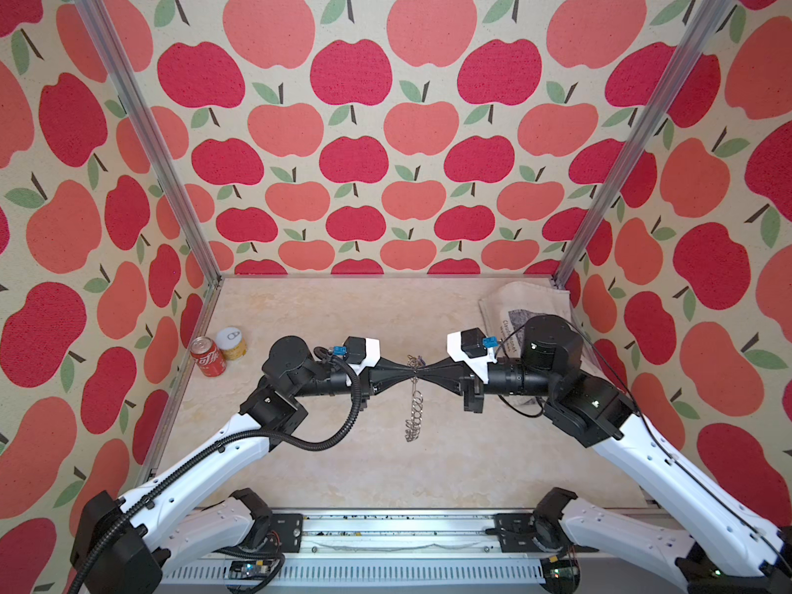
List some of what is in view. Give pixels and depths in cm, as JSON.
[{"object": "yellow can white lid", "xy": [230, 340], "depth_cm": 101.2}, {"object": "red soda can", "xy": [210, 359], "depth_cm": 93.1}]
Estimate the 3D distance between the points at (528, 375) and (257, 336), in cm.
80.0
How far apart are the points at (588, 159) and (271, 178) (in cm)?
85.9
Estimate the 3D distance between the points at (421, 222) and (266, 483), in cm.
83.9
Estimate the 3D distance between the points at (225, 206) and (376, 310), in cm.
55.3
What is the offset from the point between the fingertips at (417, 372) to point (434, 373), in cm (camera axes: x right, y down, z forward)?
2.3, -0.4, -2.5
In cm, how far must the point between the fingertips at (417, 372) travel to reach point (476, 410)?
10.6
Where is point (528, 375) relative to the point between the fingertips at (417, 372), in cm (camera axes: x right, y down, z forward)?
15.1, -0.7, -6.6
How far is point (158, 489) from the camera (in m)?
0.434
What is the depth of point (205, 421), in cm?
92.5
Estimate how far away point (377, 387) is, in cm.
59.8
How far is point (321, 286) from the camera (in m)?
1.217
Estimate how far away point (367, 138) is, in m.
0.944
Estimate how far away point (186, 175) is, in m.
1.003
